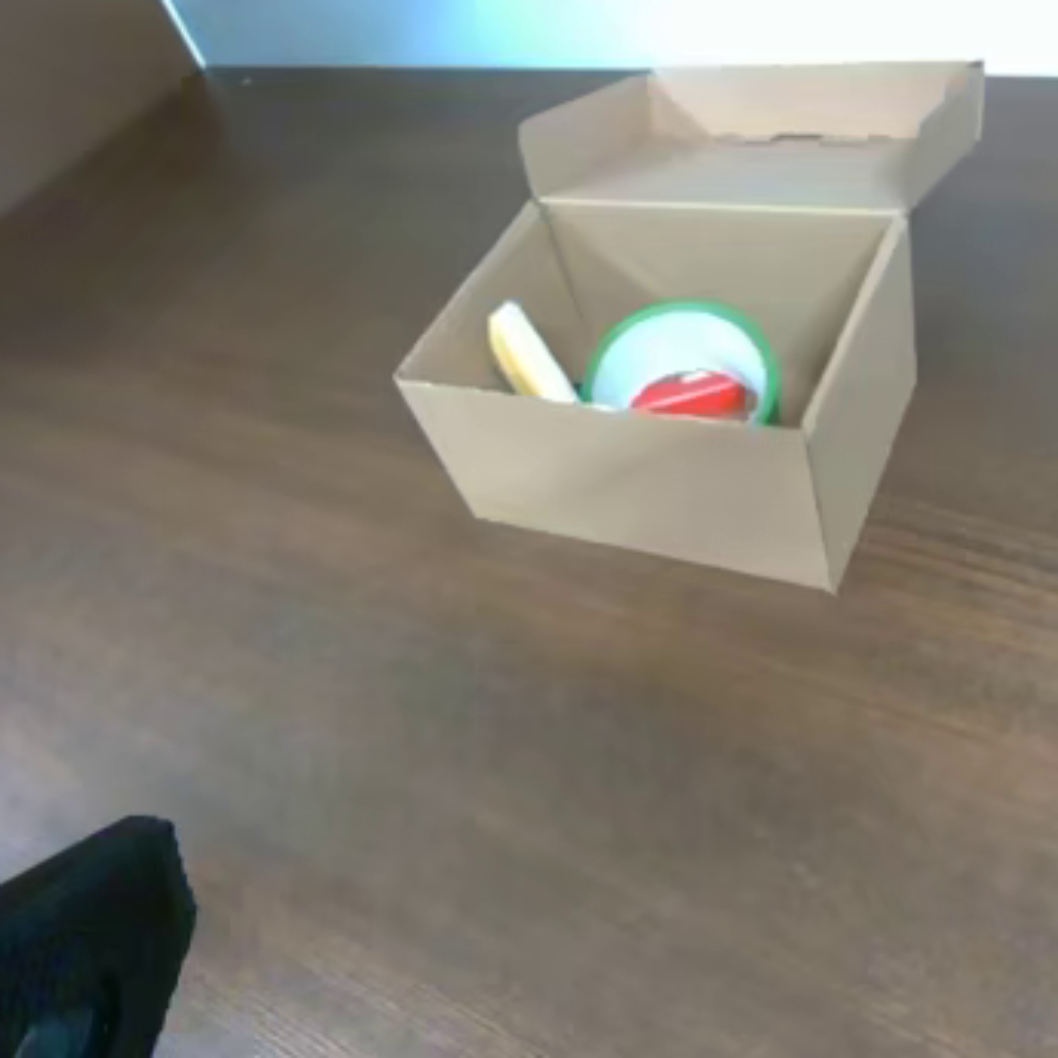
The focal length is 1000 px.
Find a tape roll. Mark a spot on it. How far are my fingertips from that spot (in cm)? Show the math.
Where the fingertips would meet: at (660, 867), depth: about 9.5 cm
Tape roll: at (688, 335), depth: about 46.6 cm
Ahead = object depth - fingertip depth = 46.6 - 9.5 = 37.1 cm
Right of the fingertips: about 1.2 cm
Down from the fingertips: about -11.3 cm
Distance = sqrt(ahead^2 + right^2 + down^2) = sqrt(37.1^2 + 1.2^2 + (-11.3)^2) = 38.8 cm
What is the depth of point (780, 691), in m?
0.40
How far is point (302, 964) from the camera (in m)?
0.38
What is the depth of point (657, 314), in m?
0.47
